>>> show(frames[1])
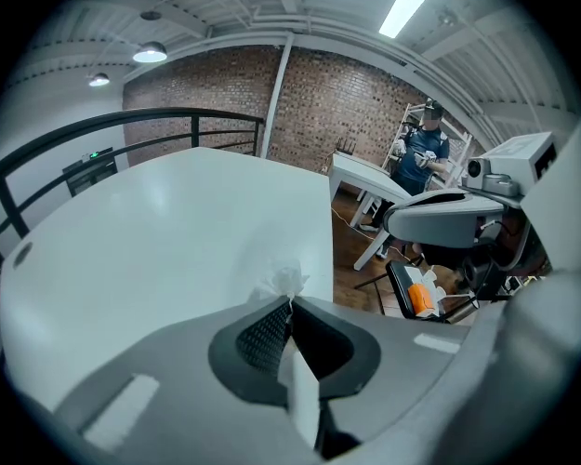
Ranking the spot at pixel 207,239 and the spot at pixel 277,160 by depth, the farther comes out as the spot at pixel 277,160.
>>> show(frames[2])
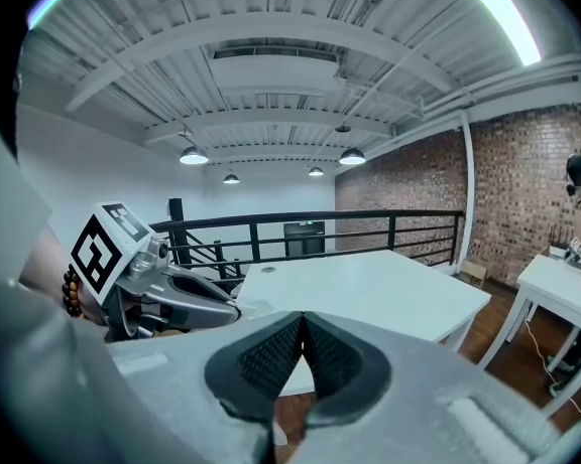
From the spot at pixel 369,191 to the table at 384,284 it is 450 cm.
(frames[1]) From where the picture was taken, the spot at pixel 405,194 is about 74 cm away.
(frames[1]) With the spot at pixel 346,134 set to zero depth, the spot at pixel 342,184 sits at 61 cm.
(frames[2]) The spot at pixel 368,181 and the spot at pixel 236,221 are 435 cm apart.
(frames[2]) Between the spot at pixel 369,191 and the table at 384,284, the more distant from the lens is the spot at pixel 369,191.
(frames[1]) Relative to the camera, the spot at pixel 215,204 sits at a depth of 24 cm.
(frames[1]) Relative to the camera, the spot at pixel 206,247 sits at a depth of 17 cm.
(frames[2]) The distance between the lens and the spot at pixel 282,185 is 571 cm.
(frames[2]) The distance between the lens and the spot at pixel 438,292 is 35 cm.
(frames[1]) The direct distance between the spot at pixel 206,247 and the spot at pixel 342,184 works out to 290 cm.
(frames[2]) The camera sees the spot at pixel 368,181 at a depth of 418 cm.
